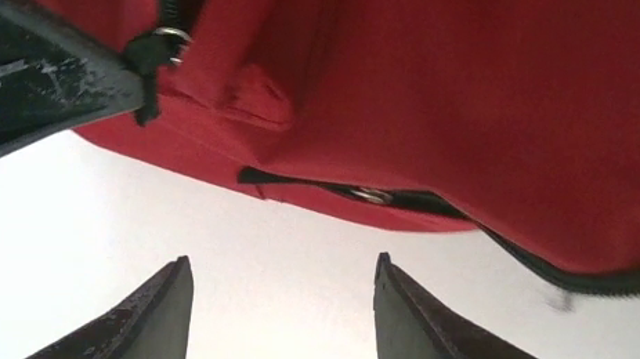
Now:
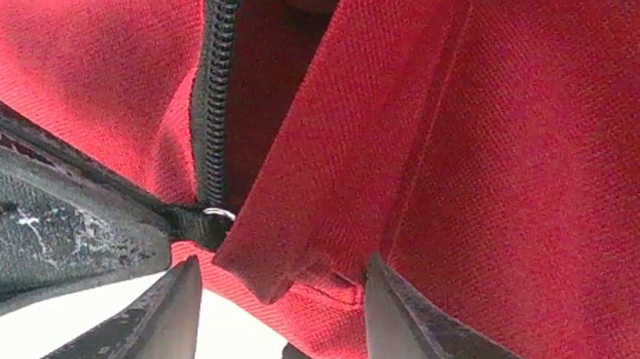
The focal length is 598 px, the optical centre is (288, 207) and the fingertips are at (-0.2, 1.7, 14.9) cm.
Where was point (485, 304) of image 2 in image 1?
[378, 98]
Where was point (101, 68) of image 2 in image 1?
out of view
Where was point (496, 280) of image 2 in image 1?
[384, 80]
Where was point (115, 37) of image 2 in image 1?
out of view
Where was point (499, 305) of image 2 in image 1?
[387, 99]
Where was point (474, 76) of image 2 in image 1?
out of view
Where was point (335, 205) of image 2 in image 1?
[266, 26]
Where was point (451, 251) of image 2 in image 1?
[354, 59]
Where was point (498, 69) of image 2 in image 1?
out of view
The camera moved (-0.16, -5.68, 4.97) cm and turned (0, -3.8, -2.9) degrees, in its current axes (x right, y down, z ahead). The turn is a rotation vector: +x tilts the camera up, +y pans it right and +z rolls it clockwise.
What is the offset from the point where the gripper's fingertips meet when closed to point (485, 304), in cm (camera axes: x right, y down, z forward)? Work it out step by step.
Same point in image 1: (378, 98)
Lens distortion: small
Without the rotation = (378, 98) rotated by (0, 3.8, 2.9) degrees = (425, 102)
Parallax in y = 102 - 304 = -202 px
Pixels from centre = 102 - 207 = -105 px
Depth = (focal length * move down - pixels from centre * move ahead) / parallax = (598 * (-5.68) - (-105) * 4.97) / (-202) = (-3396.64 - (-521.85)) / (-202) = -2874.79 / (-202) = 14.2 cm
Right of the camera = (x - centre x) * depth / focal length = (485 - 288) * 14.2 / 598 = 4.7 cm
Down from the camera = (y - centre y) * depth / focal length = (304 - 207) * 14.2 / 598 = 2.3 cm
From the fingertips = (right, down, depth) - fingertips = (4.7, 2.3, 14.2) - (-0.2, 1.7, 14.9) = (4.9, 0.6, -0.7) cm
Would closing now pinch that exact spot? maybe
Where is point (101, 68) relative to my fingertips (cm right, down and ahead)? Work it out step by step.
Same point in image 1: out of view, so can't triangulate
Depth ≈ 16.8 cm
Right of the camera = (x - centre x) * depth / focal length = (101 - 288) * 16.8 / 598 = -5.3 cm
Down from the camera = (y - centre y) * depth / focal length = (68 - 207) * 16.8 / 598 = -3.9 cm
From the fingertips = (right, down, depth) - fingertips = (-5.3, -3.9, 16.8) - (-0.2, 1.7, 14.9) = (-5.1, -5.6, 1.9) cm
Would closing now pinch that exact spot? no
